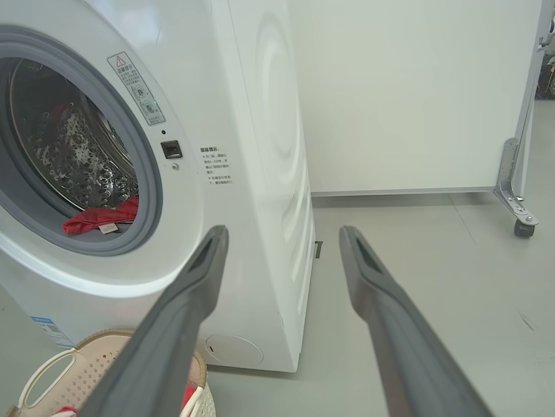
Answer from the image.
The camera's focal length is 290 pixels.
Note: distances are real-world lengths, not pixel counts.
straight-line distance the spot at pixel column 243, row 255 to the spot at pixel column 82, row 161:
53.4 cm
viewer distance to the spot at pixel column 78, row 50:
29.2 cm
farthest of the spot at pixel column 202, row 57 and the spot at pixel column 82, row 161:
the spot at pixel column 82, row 161
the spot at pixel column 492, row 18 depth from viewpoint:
66.1 cm
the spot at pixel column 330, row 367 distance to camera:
51.9 cm
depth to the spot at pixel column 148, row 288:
43.7 cm
